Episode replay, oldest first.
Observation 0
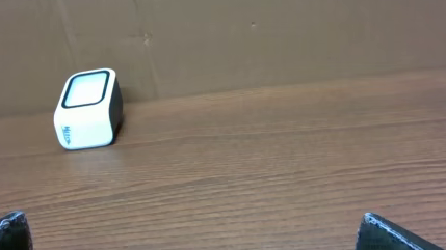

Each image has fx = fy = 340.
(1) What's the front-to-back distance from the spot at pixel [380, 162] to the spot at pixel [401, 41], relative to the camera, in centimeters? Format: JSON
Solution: {"answer_cm": 18.1}
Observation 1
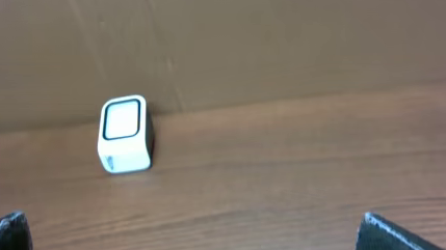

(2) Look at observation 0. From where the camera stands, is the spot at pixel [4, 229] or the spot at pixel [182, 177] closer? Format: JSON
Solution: {"answer": "spot at pixel [4, 229]"}
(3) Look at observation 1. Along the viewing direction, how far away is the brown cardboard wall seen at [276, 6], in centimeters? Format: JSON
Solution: {"answer_cm": 57.7}
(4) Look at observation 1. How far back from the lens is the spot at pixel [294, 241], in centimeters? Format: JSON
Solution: {"answer_cm": 46.8}
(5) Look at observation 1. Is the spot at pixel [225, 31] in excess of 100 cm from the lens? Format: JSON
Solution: {"answer": false}
